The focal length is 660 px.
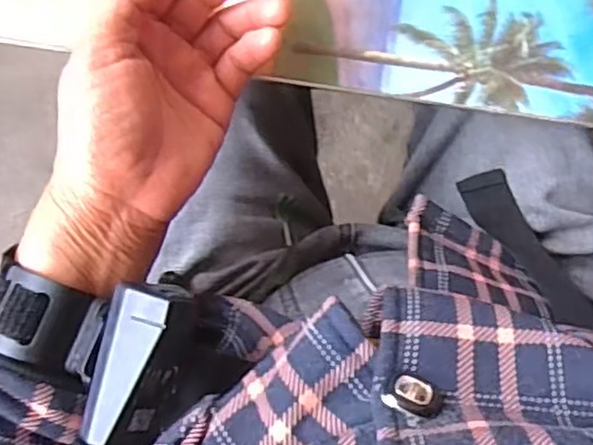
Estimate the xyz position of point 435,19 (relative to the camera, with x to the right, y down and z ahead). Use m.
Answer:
(0.081, -0.118, 0.373)

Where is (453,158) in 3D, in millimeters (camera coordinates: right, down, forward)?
(112, -46, 459)

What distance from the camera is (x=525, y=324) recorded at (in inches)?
10.75

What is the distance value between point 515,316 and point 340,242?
0.561 feet

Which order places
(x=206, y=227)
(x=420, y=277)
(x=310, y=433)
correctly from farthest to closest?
(x=206, y=227)
(x=420, y=277)
(x=310, y=433)

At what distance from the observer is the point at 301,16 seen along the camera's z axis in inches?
14.44

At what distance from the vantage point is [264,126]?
1.408 ft

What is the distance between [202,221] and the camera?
0.40 metres

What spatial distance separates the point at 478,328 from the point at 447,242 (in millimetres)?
109

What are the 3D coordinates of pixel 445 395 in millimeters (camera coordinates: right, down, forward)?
(58, 67, 256)

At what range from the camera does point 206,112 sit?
32.9 cm

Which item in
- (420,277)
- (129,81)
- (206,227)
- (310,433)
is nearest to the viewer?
(310,433)

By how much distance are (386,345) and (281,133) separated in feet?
0.70

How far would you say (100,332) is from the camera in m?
0.29

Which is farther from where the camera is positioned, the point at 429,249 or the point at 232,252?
the point at 232,252

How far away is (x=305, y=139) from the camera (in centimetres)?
46.4

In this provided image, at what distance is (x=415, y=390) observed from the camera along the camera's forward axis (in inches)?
9.78

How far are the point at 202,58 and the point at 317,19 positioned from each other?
0.08 meters

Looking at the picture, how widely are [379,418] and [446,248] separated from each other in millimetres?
153

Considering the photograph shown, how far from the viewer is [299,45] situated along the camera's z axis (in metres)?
0.37

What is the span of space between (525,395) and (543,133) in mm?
218

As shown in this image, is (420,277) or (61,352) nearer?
(61,352)
